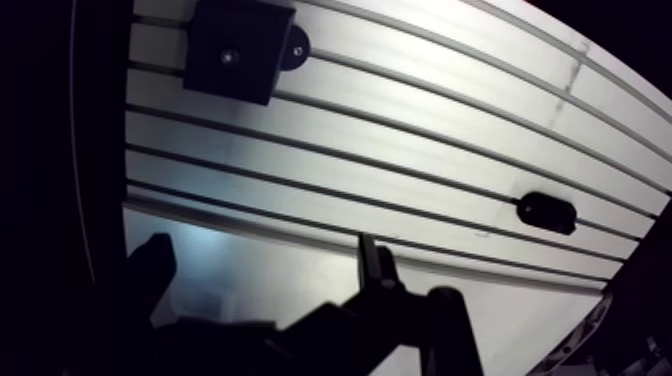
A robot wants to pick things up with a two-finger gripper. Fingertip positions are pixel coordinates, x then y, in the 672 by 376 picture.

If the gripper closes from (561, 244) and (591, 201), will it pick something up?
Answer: No

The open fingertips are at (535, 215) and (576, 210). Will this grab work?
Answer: No

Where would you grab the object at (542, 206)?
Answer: [[537, 231], [562, 192]]

